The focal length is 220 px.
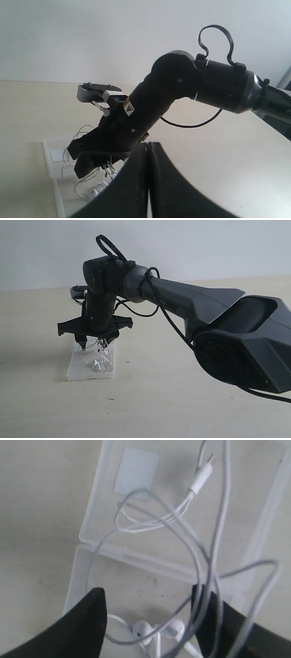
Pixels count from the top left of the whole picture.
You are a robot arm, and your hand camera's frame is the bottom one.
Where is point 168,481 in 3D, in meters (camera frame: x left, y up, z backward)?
(-0.016, 0.039, -0.149)

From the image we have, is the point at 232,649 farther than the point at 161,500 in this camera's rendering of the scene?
No

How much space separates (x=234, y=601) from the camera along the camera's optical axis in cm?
14.9

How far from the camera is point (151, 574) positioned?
158 millimetres

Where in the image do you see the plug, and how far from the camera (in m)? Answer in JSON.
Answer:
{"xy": [200, 480], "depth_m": 0.144}

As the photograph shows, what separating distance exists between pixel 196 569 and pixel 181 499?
0.158 ft

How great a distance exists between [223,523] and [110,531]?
0.08m

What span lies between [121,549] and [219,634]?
0.308 feet

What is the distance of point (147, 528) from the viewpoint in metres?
0.15

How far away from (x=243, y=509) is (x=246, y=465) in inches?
1.05

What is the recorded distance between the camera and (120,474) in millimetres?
155

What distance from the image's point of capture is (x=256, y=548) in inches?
5.63

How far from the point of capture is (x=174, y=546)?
0.15m

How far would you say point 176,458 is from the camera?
0.480 feet

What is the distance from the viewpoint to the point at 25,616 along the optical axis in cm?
18.3

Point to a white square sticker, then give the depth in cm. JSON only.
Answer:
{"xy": [135, 470], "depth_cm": 15.2}

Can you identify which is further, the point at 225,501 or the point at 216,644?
the point at 225,501

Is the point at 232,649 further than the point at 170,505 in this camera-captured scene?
No

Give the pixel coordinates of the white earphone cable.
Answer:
(155,524)

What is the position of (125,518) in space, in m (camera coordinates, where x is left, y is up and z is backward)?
(0.014, 0.015, -0.157)
